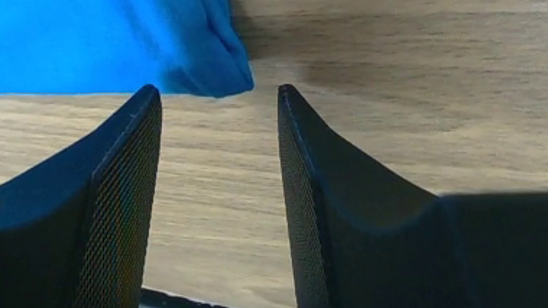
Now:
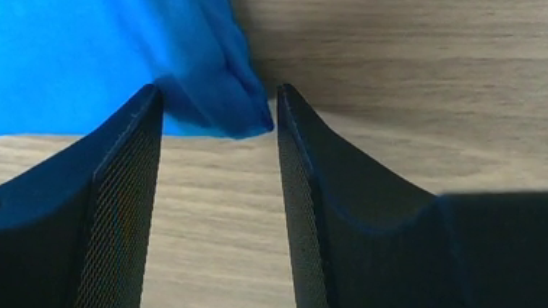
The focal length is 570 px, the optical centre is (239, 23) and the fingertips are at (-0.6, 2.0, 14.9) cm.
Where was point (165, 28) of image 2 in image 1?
out of view
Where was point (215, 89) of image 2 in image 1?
[199, 50]
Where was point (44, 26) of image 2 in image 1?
out of view
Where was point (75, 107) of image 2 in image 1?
[58, 67]
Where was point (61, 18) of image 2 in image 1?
out of view
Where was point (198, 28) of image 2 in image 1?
out of view
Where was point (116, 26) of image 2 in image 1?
out of view
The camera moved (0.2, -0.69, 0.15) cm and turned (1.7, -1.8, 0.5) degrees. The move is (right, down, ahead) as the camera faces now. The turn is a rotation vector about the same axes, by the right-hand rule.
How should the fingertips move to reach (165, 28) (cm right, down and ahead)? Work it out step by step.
In image 1: out of view, so can't triangulate
Estimated depth ≈ 13.7 cm
Right of the camera = (x − centre x) × depth / focal length = (165 − 239) × 13.7 / 570 = -1.8 cm
Down from the camera = (y − centre y) × depth / focal length = (28 − 23) × 13.7 / 570 = 0.1 cm
From the fingertips = (right, down, depth) − fingertips = (-1.8, 0.1, 13.7) − (-0.6, 2.0, 14.9) = (-1.2, -1.9, -1.2) cm
Would the fingertips close on that exact spot? no
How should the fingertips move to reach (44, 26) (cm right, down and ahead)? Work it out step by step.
In image 1: out of view, so can't triangulate
Estimated depth ≈ 16.1 cm
Right of the camera = (x − centre x) × depth / focal length = (44 − 239) × 16.1 / 570 = -5.5 cm
Down from the camera = (y − centre y) × depth / focal length = (26 − 23) × 16.1 / 570 = 0.1 cm
From the fingertips = (right, down, depth) − fingertips = (-5.5, 0.1, 16.1) − (-0.6, 2.0, 14.9) = (-4.9, -1.9, 1.2) cm
Would the fingertips close on that exact spot? no
